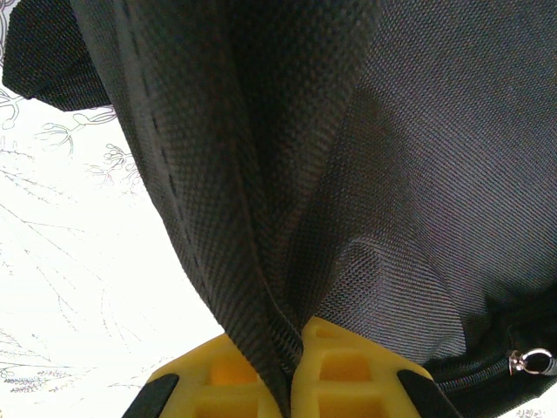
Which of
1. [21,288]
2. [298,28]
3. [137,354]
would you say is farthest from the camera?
[137,354]

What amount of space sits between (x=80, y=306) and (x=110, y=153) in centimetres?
8.0

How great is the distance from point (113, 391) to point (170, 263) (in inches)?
3.31

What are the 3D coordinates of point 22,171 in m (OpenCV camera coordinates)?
(-0.110, -0.016, 0.142)

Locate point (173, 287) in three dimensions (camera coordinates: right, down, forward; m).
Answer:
(-0.060, 0.043, 0.187)

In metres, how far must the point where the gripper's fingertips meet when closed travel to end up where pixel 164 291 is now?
0.11

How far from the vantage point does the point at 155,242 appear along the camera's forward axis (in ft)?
0.57

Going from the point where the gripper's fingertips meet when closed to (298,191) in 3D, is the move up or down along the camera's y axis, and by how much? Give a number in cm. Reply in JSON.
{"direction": "up", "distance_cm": 3.8}

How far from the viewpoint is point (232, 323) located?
6.5 cm

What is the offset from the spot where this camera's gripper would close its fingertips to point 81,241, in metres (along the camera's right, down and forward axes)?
(-0.097, -0.019, 0.066)

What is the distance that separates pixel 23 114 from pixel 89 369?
134mm

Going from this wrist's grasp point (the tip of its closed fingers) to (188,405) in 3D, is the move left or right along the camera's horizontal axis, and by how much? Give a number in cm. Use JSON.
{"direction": "left", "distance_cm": 1.7}

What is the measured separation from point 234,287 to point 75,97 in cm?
11.9

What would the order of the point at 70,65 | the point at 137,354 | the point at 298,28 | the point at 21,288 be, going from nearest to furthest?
the point at 298,28 → the point at 70,65 → the point at 21,288 → the point at 137,354

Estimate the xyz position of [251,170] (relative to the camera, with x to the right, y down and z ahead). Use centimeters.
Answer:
(-0.6, -0.7, 6.3)

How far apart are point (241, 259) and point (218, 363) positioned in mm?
25

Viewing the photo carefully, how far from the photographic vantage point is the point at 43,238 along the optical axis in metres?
0.15

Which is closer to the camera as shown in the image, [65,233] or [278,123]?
[278,123]

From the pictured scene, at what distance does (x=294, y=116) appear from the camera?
66mm

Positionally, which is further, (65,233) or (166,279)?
(166,279)

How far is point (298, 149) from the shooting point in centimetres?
6.8

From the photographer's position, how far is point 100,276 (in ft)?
0.55

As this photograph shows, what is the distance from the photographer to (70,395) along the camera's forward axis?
18.3 centimetres

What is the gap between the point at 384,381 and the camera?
0.198ft

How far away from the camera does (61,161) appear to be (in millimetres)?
147

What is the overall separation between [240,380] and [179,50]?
0.07m

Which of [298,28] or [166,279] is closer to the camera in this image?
[298,28]
